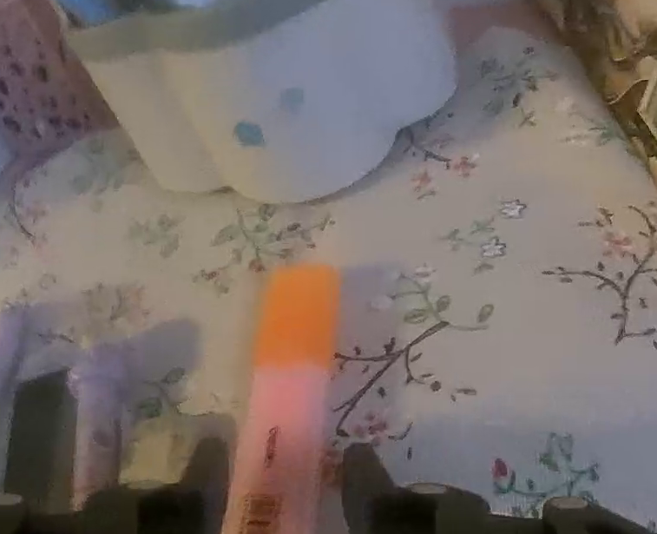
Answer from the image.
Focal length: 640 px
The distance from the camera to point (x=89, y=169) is 30.1 centimeters.
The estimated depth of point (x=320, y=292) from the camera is 20.1 centimeters.
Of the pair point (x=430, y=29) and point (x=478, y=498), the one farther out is point (x=430, y=29).
